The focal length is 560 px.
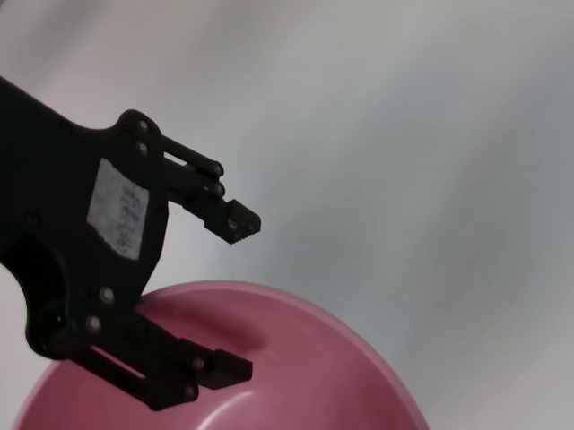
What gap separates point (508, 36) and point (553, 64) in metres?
0.030

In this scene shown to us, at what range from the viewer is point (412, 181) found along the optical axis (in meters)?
0.317

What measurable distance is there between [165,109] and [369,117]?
13.9 cm

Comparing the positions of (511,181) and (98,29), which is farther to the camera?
(98,29)

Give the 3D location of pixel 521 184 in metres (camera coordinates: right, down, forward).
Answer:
(0.133, -0.013, 0.301)

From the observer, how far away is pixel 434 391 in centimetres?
29.7

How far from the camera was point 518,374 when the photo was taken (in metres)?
0.288

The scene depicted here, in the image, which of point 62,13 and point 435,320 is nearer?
point 435,320

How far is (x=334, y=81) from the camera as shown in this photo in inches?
13.48

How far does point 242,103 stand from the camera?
35.9 cm

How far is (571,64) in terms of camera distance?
0.306 m

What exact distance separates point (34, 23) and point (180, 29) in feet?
0.432

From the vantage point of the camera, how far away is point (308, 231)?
1.090 ft

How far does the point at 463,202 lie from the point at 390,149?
51mm

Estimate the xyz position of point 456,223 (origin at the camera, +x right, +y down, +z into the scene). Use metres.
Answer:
(0.101, 0.007, 0.307)

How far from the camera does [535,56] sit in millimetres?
311

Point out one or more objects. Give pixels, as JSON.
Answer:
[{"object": "bowl", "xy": [296, 359]}]
